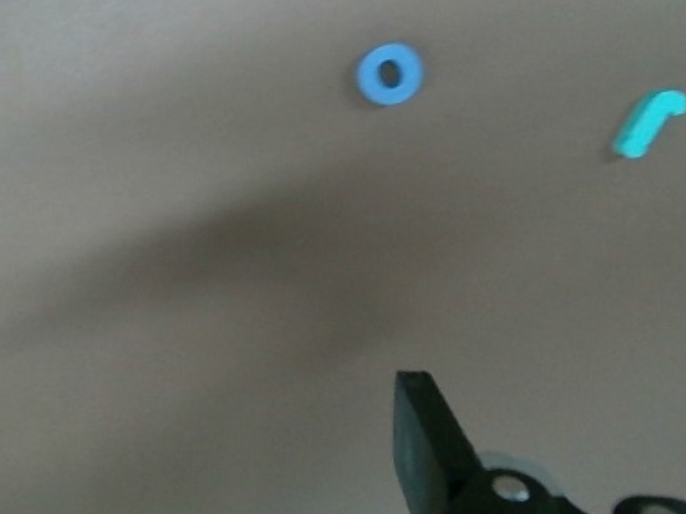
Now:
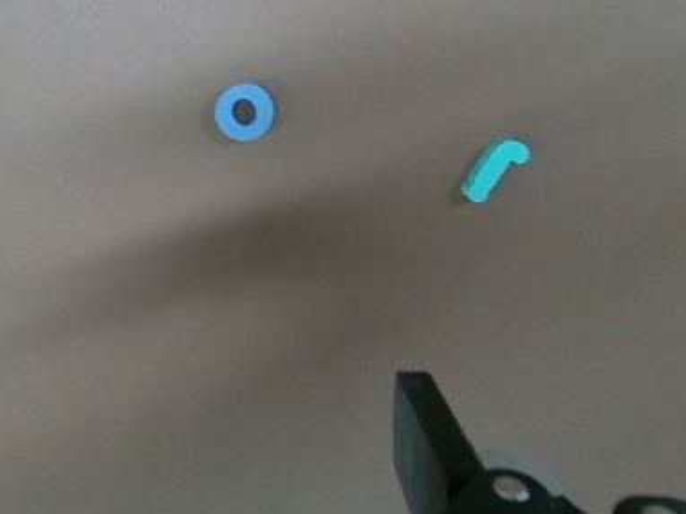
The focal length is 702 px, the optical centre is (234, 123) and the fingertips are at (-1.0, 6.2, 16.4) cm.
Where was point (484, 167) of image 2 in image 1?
[640, 120]
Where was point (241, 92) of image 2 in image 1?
[386, 53]
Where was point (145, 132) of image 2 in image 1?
[279, 102]
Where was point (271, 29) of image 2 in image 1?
out of view
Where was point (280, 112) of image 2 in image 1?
[429, 72]
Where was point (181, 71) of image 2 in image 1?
[317, 35]
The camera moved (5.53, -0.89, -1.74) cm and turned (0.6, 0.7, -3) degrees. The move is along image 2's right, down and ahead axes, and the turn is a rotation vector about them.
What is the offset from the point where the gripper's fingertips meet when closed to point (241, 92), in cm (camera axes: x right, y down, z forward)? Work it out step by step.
Match in image 1: (386, 53)
Lens distortion: small
With the camera's turn undone = (386, 53) rotated by (-0.6, -0.7, 3) degrees = (380, 68)
Shift in x = 380 − 241 = 139 px
Pixels from centre = 380 − 234 = 146 px
Depth = (focal length × move right − pixels from centre × move ahead) ÷ shift = (702 × 5.53 − 146 × (-1.74)) ÷ 139 = (3882.06 − (-254.04)) ÷ 139 = 4136.1 ÷ 139 = 29.8 cm
Right of the camera = (x − centre x) × depth ÷ focal length = (241 − 234) × 29.8 ÷ 702 = 0.3 cm
Down from the camera = (y − centre y) × depth ÷ focal length = (92 − 123) × 29.8 ÷ 702 = -1.3 cm
From the fingertips = (right, down, depth) − fingertips = (0.3, -1.3, 29.8) − (-1.0, 6.2, 16.4) = (1.3, -7.5, 13.4) cm
If I closed now, would that point be between the fingertips? no
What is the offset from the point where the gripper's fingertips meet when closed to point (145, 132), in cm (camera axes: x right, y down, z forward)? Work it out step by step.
Match in image 1: (279, 102)
Lens distortion: small
With the camera's turn undone = (279, 102) rotated by (-0.6, -0.7, 3) degrees = (271, 112)
Shift in x = 271 − 145 = 126 px
Pixels from centre = 271 − 234 = 37 px
Depth = (focal length × move right − pixels from centre × move ahead) ÷ shift = (702 × 5.53 − 37 × (-1.74)) ÷ 126 = (3882.06 − (-64.38)) ÷ 126 = 3946.44 ÷ 126 = 31.3 cm
Right of the camera = (x − centre x) × depth ÷ focal length = (145 − 234) × 31.3 ÷ 702 = -4.0 cm
Down from the camera = (y − centre y) × depth ÷ focal length = (132 − 123) × 31.3 ÷ 702 = 0.4 cm
From the fingertips = (right, down, depth) − fingertips = (-4.0, 0.4, 31.3) − (-1.0, 6.2, 16.4) = (-3.0, -5.8, 14.9) cm
If I closed now, would that point be between the fingertips? no
